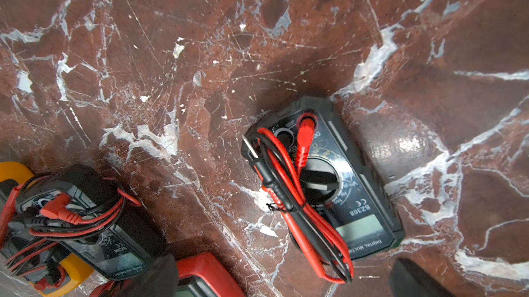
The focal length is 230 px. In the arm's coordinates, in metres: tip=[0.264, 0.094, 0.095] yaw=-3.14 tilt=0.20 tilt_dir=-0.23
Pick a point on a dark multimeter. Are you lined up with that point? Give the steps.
Dark multimeter: at (342, 188)
Where the gripper would land: (297, 201)
Gap right in the picture ≈ 0.026 m
Gap up in the picture ≈ -0.002 m
Picture right, in the arm's axes = (cos(yaw), sin(yaw)) = (cos(-3.14), sin(-3.14)) = (-1.000, -0.002)
Picture up, in the arm's axes = (-sin(yaw), cos(yaw)) = (0.002, -1.000)
Move = gap right × picture right + gap up × picture up = 0.026 × (-1.000, -0.002) + (-0.002) × (0.002, -1.000) = (-0.026, 0.002) m
Goal = tip + move = (0.264, 0.094) + (-0.026, 0.002) = (0.238, 0.096) m
Length of the move = √((-0.026)² + 0.002²) = 0.026 m
Lined up (within 0.02 m)? 0.026 ≥ 0.02, so no
